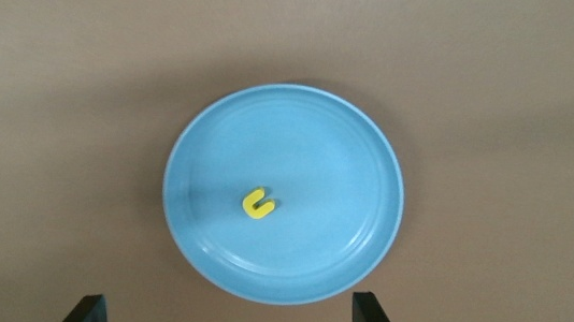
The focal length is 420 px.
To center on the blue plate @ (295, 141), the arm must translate right.
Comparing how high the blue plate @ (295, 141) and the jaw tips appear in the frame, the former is higher.
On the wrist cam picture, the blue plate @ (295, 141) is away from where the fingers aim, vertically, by 0.044 m up.
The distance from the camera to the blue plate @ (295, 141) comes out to 0.345 m.
